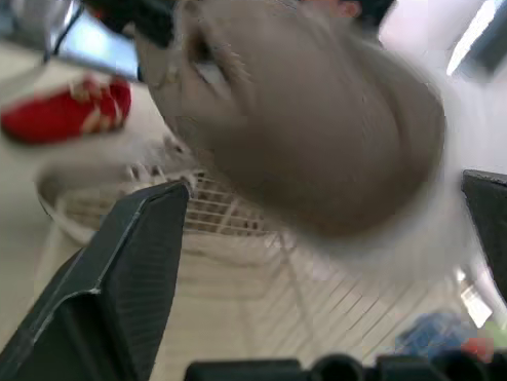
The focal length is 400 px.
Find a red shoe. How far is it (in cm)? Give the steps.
Position in the image: (89, 108)
Opposite edges: (62, 91), (71, 138)
Size in pixels = sqrt((71 - 62)**2 + (138 - 91)**2) = 48 px
Real size ~ 6.1 cm
Distance = focal length * real size / size in pixels = 400 * 6.1 / 48 = 50.8 cm
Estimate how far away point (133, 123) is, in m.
0.591
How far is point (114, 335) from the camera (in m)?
0.064
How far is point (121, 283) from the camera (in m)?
0.066
